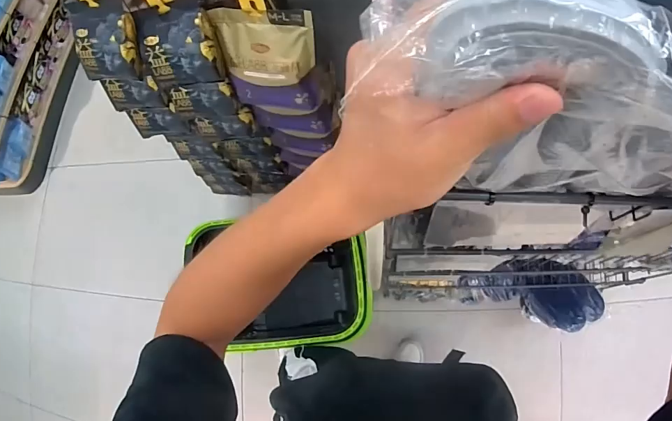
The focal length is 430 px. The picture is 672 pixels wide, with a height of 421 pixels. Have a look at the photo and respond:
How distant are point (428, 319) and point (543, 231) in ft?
3.654

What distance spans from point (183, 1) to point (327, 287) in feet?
3.486

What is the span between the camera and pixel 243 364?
153.7 centimetres

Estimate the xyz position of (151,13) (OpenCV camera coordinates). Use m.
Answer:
(-0.358, -0.361, 0.688)

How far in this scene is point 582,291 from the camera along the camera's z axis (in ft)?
3.812

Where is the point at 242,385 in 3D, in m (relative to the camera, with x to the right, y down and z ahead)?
(-0.384, 0.671, 1.544)

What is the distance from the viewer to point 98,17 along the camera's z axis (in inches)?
25.90

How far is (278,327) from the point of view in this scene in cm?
152.1

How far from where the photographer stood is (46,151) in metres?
1.932

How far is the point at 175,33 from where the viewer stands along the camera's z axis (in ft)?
2.341

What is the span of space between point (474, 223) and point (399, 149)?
1.494ft

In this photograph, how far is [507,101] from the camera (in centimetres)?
15.1

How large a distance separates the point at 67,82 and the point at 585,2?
2608mm

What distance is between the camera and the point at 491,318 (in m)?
1.548

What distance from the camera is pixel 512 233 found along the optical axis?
1.942 ft

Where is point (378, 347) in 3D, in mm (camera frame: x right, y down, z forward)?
(145, 499, 1503)
